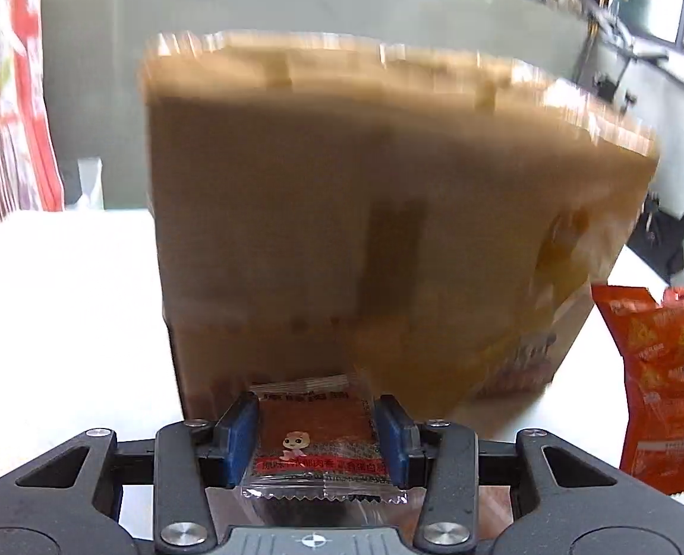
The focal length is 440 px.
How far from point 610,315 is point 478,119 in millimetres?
138

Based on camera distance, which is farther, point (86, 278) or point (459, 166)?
point (86, 278)

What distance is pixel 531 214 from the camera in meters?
0.224

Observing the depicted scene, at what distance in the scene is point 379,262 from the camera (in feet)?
0.720

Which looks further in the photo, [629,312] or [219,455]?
[629,312]

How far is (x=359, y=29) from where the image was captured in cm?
138.2

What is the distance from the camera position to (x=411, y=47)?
1.476 m

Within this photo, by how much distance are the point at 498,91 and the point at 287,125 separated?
0.096 m

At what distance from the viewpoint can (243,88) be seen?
15.5cm

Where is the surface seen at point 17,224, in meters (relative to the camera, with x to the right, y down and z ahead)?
(-0.415, -0.075, 0.460)

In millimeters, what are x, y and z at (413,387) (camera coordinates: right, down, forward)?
(43, 66, 259)

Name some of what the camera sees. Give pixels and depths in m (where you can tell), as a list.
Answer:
- taped cardboard box (383, 218): 0.205 m
- small clear snack packet (318, 441)

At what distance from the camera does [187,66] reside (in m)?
0.149

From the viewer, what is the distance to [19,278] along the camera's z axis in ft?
1.202

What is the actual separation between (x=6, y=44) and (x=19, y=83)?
8.2cm

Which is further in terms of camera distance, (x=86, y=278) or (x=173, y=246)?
(x=86, y=278)

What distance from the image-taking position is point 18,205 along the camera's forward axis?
550mm

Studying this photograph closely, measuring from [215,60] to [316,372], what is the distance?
0.578ft
